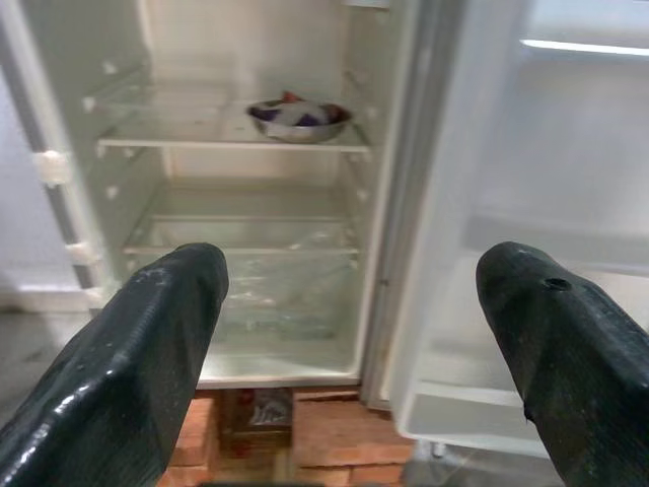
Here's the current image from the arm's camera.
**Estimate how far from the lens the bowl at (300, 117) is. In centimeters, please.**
59.3 centimeters.

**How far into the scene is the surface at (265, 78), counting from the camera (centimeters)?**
79.6 centimeters.

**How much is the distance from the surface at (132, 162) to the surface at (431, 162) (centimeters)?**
49.4 centimeters.

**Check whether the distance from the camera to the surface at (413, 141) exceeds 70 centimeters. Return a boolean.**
False

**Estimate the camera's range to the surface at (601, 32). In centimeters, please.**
32.1 centimeters.

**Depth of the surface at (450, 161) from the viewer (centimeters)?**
43.7 centimeters.

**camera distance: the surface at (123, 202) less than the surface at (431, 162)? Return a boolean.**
False

